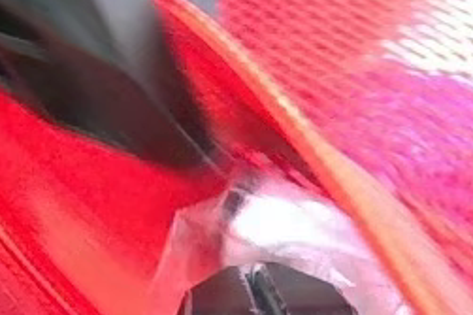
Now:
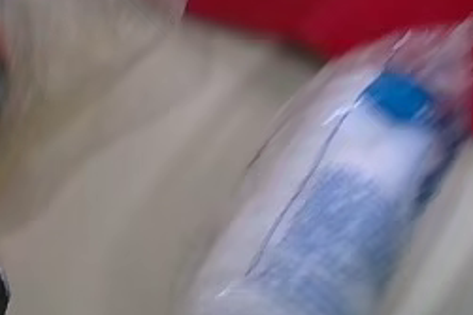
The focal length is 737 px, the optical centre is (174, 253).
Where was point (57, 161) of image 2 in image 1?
out of view
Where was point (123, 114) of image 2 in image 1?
out of view
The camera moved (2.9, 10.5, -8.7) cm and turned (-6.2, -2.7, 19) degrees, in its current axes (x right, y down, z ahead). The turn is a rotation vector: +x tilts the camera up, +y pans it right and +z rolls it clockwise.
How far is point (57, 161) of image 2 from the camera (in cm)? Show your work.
Match in image 1: out of view, so can't triangulate
Depth ≈ 14.4 cm
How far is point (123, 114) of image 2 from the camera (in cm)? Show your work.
Match in image 1: out of view, so can't triangulate
Depth ≈ 15.2 cm
